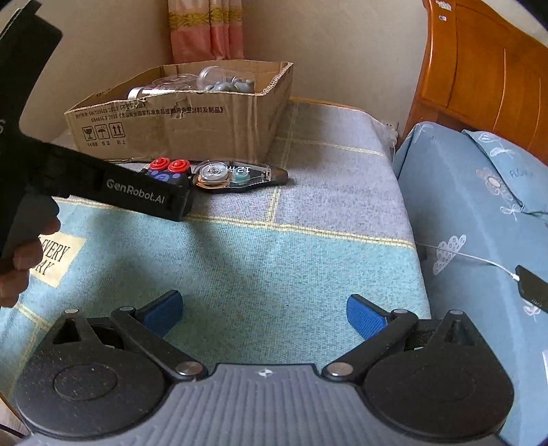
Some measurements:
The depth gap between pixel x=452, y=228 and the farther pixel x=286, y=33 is 32 cm.
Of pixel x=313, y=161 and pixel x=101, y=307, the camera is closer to pixel x=101, y=307.
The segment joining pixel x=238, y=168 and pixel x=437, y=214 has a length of 58 cm.
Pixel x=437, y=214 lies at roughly 56 cm from the camera.
